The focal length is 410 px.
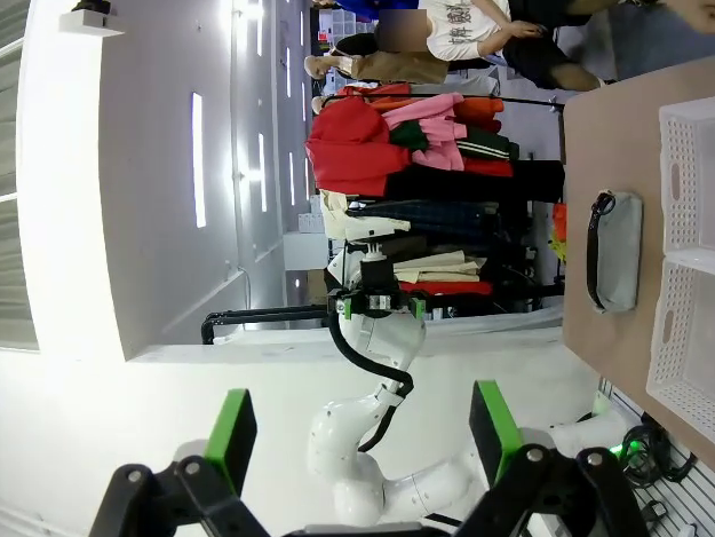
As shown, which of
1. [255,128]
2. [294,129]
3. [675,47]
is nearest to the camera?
[675,47]

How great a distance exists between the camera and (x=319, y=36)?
6610mm

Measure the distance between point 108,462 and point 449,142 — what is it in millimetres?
2548

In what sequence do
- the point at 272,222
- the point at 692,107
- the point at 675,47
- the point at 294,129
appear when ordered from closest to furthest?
the point at 692,107, the point at 675,47, the point at 272,222, the point at 294,129

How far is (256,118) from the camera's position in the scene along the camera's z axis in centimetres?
437.7

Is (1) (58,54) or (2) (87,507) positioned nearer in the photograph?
(1) (58,54)

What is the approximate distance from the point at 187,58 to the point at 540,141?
2.59 meters

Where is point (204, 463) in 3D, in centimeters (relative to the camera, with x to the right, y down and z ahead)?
(-4.1, 5.2, 9.8)

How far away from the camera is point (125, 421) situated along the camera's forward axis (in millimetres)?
1916

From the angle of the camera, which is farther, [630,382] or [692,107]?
[630,382]

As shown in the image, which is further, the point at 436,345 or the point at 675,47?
the point at 436,345

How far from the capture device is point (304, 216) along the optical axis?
5627 millimetres

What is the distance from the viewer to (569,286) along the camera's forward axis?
0.91 meters

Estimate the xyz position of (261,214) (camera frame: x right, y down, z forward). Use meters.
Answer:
(-1.051, -0.590, 4.444)

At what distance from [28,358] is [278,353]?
62.26 inches

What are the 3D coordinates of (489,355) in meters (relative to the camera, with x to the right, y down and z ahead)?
(0.628, 0.414, 1.888)

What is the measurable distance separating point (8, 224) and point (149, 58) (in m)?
1.45

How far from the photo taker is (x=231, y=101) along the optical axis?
357.9 centimetres

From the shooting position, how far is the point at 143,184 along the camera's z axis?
2125 mm

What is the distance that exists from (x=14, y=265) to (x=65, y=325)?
873 millimetres

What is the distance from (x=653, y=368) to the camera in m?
0.50

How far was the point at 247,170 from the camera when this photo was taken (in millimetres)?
4034

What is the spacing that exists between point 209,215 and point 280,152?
8.199 feet
